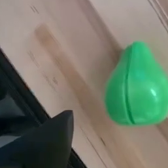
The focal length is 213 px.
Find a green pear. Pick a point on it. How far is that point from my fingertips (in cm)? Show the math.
Where the fingertips would meet: at (131, 119), depth: about 10.9 cm
Green pear: at (138, 86), depth: about 13.1 cm
Forward = object depth - fingertip depth = 13.1 - 10.9 = 2.2 cm
Right of the fingertips: about 0.7 cm
Down from the fingertips: about -1.6 cm
Total distance = sqrt(forward^2 + right^2 + down^2) = sqrt(2.2^2 + 0.7^2 + (-1.6)^2) = 2.8 cm
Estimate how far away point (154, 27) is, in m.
0.168
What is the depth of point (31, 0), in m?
0.179
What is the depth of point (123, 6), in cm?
16.8
